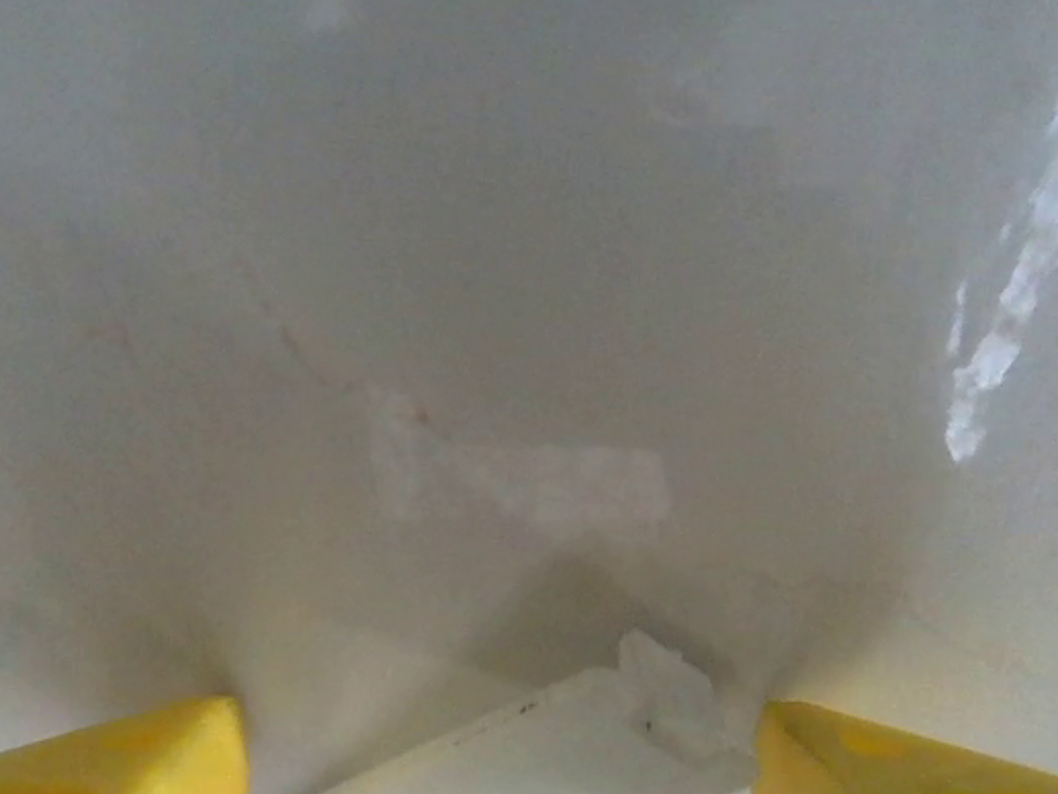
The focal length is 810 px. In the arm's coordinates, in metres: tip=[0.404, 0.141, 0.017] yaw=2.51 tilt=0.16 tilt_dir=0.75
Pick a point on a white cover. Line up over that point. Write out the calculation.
White cover: at (516, 778)
Where the gripper would land: (502, 739)
Offset right in the picture ~ 0.001 m
Offset up in the picture ~ 0.000 m
Picture right, in the arm's axes = (cos(yaw), sin(yaw)) = (cos(2.51), sin(2.51)) = (-0.807, 0.590)
Picture up, in the arm's axes = (-sin(yaw), cos(yaw)) = (-0.590, -0.807)
Move = offset right * picture right + offset up * picture up = 0.001 * (-0.807, 0.590) + 0.000 * (-0.590, -0.807) = (-0.001, 0.001) m
Goal = tip + move = (0.404, 0.141) + (-0.001, 0.001) = (0.403, 0.142) m
Length of the move = sqrt((-0.001)**2 + 0.001**2) = 0.001 m
Lined up before the move (within 0.02 m)? 0.001 < 0.02, so yes
